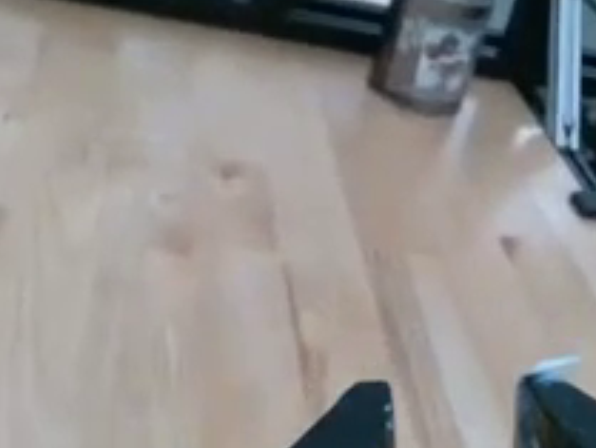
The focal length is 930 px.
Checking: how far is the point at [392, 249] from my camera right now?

Its depth is about 53.2cm.

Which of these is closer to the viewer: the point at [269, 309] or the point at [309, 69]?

The point at [269, 309] sits closer.

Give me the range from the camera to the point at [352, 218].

Close to 55.0cm.

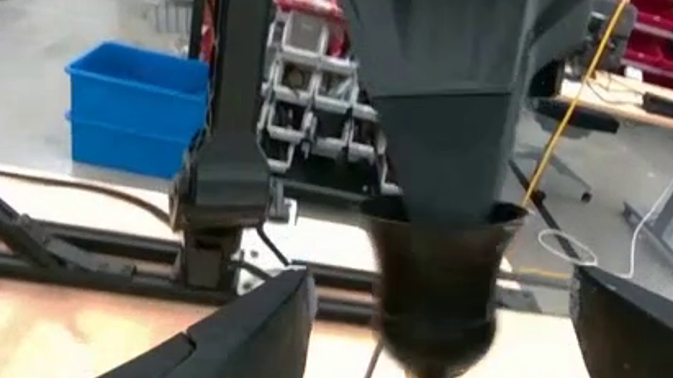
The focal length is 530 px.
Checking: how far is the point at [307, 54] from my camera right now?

Its depth is about 203.8cm.

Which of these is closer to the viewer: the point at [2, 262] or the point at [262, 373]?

The point at [262, 373] sits closer.

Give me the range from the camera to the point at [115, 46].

Close to 233.4cm.

